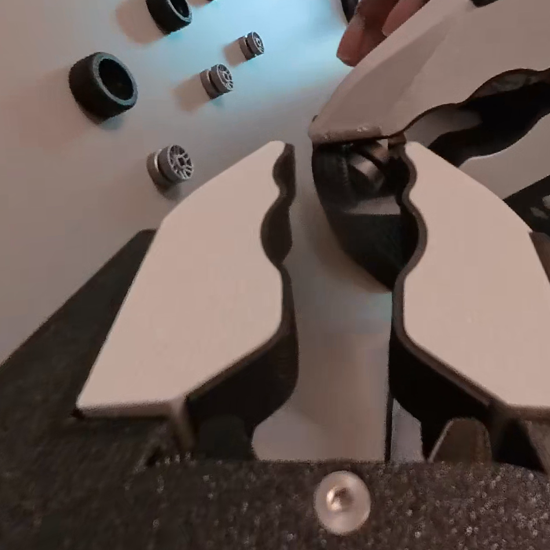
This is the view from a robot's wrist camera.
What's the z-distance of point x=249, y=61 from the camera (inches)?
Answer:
Roughly 11.1 inches from the viewpoint.
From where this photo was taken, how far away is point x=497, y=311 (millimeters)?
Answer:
It's about 74 millimeters away.
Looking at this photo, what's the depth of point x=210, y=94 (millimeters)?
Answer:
I'd say 228 millimeters.
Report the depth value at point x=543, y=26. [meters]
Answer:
About 0.107 meters from the camera.
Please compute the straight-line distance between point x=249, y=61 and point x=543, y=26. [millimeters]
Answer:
My estimate is 207 millimeters.
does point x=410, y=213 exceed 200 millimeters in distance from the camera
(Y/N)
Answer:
N
